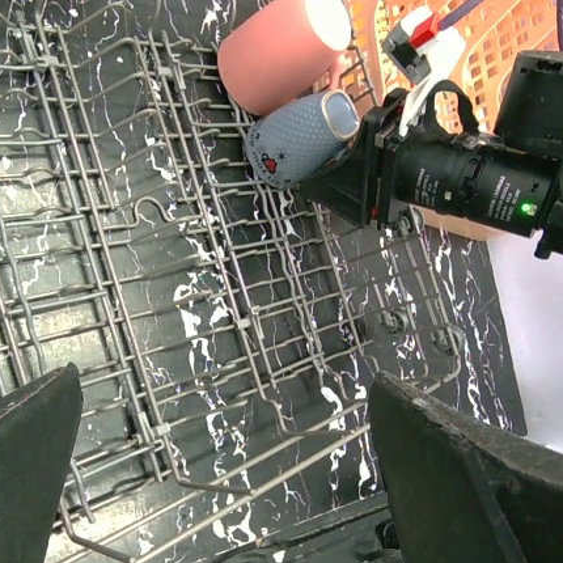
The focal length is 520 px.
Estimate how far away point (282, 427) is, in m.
0.43
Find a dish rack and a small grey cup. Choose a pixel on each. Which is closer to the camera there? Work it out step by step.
Dish rack: pixel (42, 202), depth ≈ 36.8 cm
Small grey cup: pixel (288, 144), depth ≈ 45.7 cm
Comparison: 36.8 < 45.7
Closer to the camera: dish rack
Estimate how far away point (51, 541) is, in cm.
32.6
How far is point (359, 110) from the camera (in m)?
0.52
